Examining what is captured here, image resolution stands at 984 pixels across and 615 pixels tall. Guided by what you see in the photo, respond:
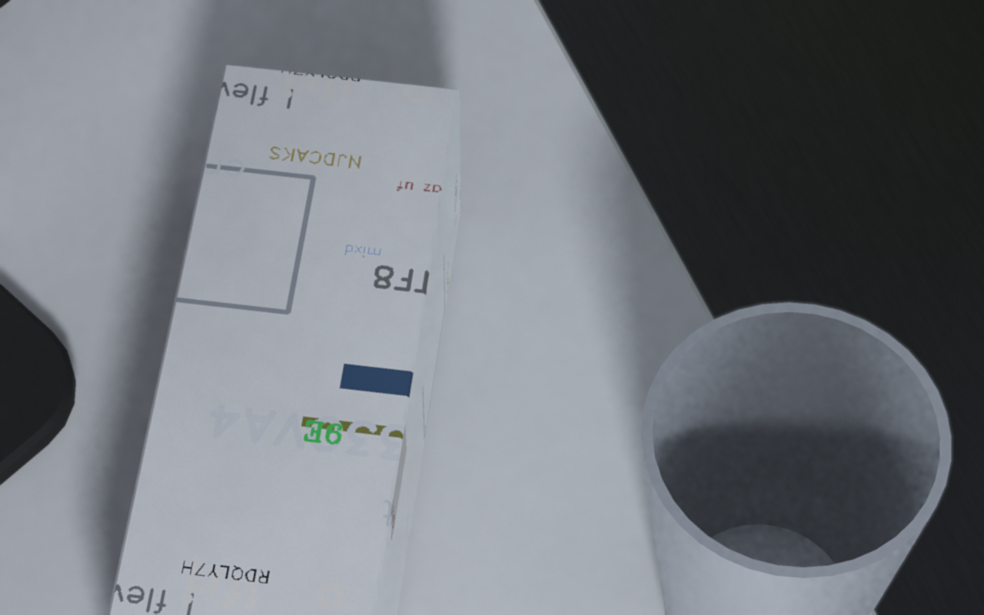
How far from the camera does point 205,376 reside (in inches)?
31.81

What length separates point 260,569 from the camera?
77.8cm

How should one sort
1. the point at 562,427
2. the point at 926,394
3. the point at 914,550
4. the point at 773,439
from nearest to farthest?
the point at 926,394 < the point at 773,439 < the point at 562,427 < the point at 914,550

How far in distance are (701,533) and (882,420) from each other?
0.078m

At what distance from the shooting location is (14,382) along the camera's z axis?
87.5cm

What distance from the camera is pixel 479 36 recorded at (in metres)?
0.953

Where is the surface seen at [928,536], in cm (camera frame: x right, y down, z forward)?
(23.7, 12.4, 156.3)

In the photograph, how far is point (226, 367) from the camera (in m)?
0.810

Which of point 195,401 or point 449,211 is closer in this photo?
point 195,401

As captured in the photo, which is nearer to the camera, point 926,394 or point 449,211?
point 926,394

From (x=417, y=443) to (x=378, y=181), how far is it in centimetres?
7.9

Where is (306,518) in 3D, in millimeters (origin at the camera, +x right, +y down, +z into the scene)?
(-51, 58, 786)

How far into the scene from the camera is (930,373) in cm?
161.4

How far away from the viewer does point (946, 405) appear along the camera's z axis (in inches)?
63.12

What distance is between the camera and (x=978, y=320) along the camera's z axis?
1.631m

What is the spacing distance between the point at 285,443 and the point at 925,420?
0.176 meters

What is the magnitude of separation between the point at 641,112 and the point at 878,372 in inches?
36.68

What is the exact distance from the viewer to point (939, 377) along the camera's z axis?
1612 millimetres

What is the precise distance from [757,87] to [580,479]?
0.869m

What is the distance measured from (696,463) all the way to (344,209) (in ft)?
0.413

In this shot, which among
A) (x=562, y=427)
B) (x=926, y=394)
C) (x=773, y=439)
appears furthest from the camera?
(x=562, y=427)

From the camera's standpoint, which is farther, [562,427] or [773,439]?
[562,427]

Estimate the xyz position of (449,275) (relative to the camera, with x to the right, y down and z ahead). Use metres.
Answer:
(-0.013, -0.010, 0.901)
